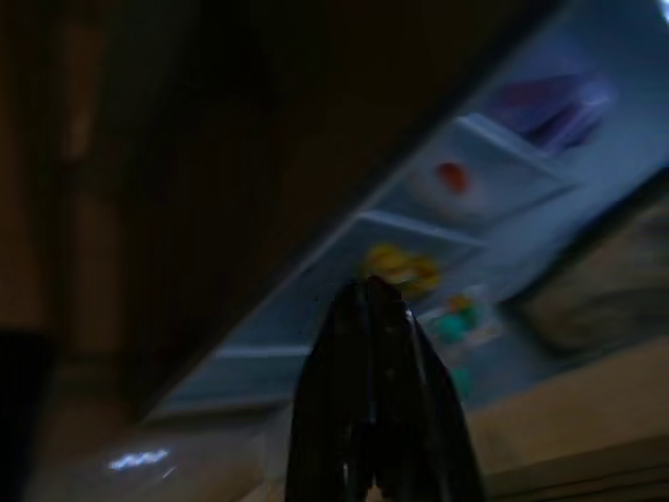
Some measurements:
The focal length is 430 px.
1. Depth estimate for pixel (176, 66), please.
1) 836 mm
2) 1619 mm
1
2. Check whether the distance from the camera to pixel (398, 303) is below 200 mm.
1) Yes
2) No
1
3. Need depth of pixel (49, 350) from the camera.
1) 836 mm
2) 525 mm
1
